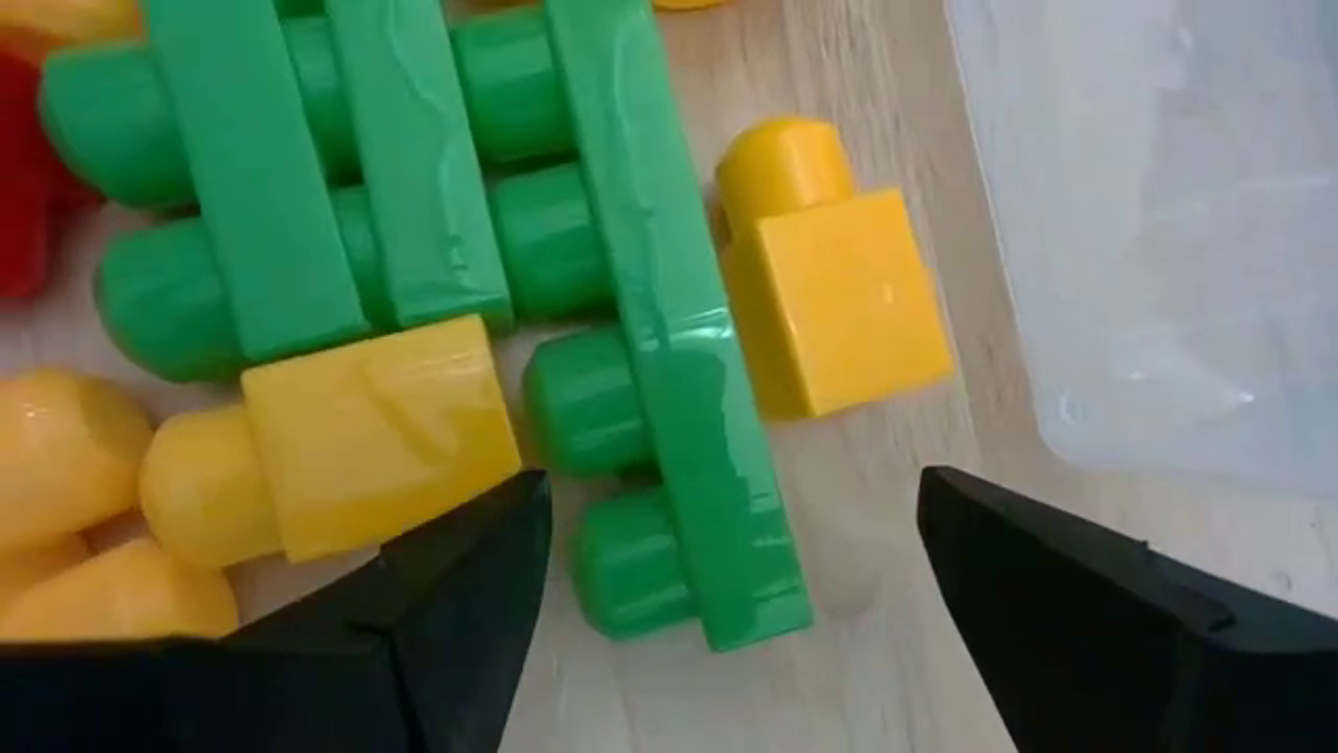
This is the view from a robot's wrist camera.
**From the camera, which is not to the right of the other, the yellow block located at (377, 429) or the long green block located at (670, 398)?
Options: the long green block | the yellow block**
the yellow block

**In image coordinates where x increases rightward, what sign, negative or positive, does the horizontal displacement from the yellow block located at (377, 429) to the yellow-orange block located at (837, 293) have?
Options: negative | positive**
positive

